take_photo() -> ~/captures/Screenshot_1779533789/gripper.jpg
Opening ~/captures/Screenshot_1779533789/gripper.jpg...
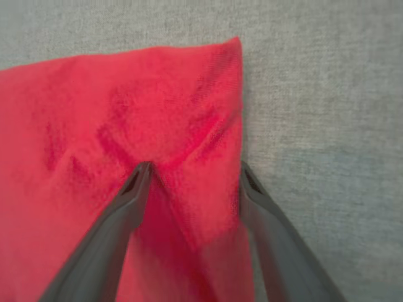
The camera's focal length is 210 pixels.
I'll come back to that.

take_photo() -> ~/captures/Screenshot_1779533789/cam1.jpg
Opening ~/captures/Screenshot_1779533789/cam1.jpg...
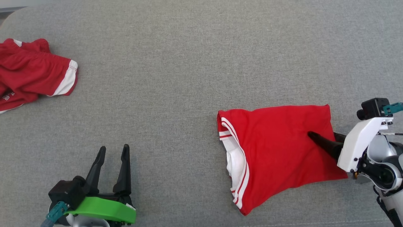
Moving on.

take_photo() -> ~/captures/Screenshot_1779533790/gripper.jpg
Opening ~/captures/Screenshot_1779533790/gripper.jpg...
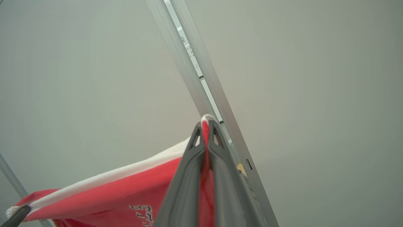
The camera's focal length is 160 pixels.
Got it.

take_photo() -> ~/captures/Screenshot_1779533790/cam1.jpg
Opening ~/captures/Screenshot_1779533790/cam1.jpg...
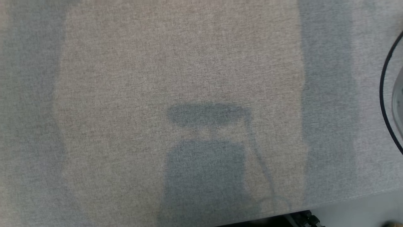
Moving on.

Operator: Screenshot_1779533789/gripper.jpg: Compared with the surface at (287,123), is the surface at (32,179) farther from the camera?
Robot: Yes.
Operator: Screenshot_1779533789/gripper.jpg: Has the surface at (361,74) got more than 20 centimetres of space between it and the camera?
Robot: No.
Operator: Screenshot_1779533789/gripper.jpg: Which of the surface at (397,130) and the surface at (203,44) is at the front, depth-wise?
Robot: Going with the surface at (397,130).
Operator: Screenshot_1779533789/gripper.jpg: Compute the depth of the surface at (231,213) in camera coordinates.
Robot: The camera is 9.0 centimetres from the surface at (231,213).
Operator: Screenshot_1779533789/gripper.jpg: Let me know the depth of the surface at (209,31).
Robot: The depth is 10.1 centimetres.
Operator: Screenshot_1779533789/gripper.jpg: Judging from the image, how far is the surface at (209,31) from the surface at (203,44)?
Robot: I get 0.6 centimetres.
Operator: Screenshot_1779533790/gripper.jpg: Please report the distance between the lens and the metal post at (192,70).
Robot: Somewhere near 37.8 centimetres.
